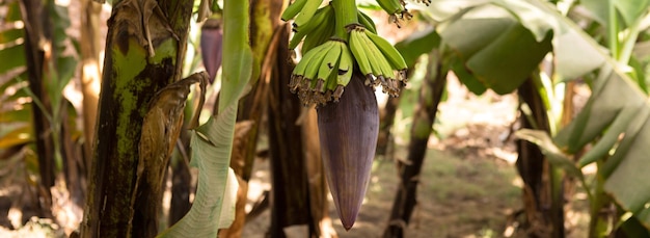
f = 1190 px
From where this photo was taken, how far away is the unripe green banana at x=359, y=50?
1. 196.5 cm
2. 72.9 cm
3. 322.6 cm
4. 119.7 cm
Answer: 1
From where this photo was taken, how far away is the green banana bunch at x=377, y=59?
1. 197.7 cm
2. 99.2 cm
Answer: 1
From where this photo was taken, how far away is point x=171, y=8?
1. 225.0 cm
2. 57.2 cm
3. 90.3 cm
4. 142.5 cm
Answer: 1
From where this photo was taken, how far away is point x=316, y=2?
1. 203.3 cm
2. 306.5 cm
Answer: 1
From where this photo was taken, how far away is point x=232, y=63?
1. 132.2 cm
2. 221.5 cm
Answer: 2
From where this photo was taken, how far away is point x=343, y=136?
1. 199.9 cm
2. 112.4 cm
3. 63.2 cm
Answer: 1
